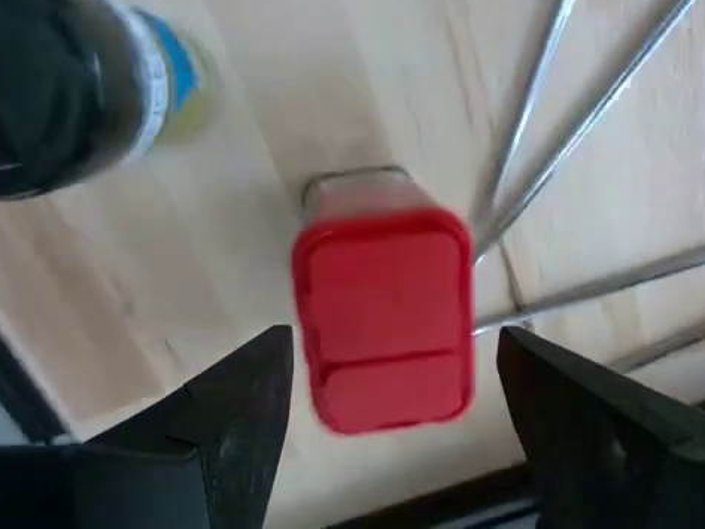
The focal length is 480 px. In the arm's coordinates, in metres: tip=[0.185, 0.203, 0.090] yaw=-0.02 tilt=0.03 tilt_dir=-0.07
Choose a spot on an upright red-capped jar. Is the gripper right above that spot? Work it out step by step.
Upright red-capped jar: at (382, 321)
Spot straight below the gripper: (391, 309)
Gap right in the image: about -0.003 m
Gap up in the image: about -0.004 m
Image right, in the arm's axes = (cos(yaw), sin(yaw)) = (cos(-0.02), sin(-0.02)) = (1.000, -0.020)
Image up, in the arm's axes = (-sin(yaw), cos(yaw)) = (0.020, 1.000)
Move = gap right * image right + gap up * image up = -0.003 * (1.000, -0.020) + (-0.004) * (0.020, 1.000) = (-0.003, -0.004) m
Goal = tip + move = (0.185, 0.203) + (-0.003, -0.004) = (0.182, 0.199) m
Distance to move = sqrt((-0.003)^2 + (-0.004)^2) = 0.005 m
Lined up (within 0.02 m)? 0.005 < 0.02, so yes
